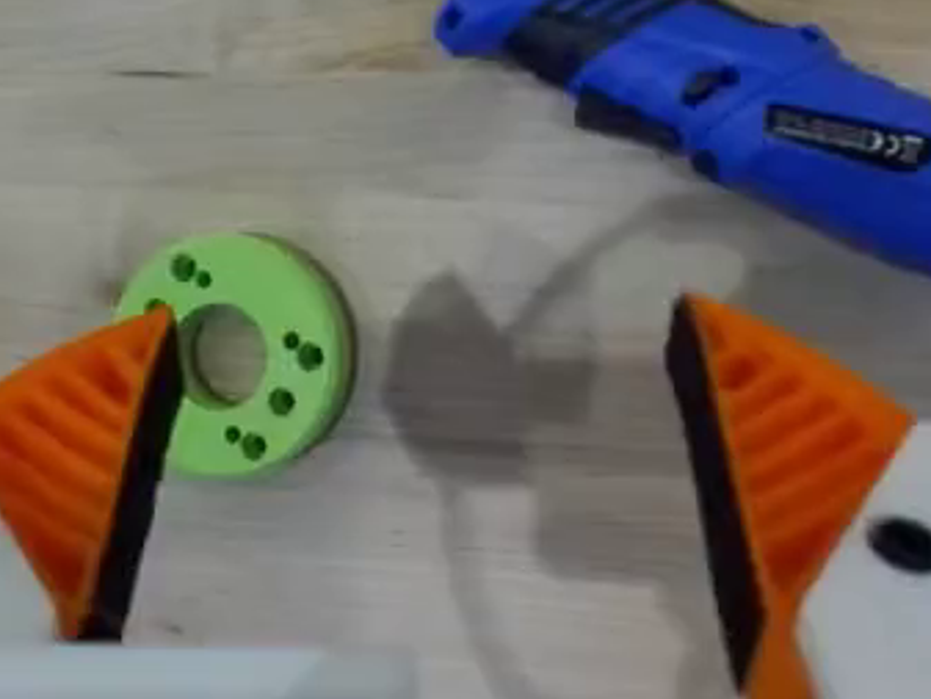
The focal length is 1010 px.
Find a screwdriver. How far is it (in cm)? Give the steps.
Location: (761, 111)
Edge pixels: (756, 198), (827, 39)
Size in pixels = √((827 − 756)² + (198 − 39)²) = 174 px
True size ≈ 5.0 cm
Depth = focal length × true size / size in pixels = 1010 × 5.0 / 174 = 29.0 cm
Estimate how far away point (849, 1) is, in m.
0.334
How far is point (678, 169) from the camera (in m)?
0.345
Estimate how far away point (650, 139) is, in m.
0.320
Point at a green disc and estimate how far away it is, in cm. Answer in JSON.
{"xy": [238, 357], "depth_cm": 37.9}
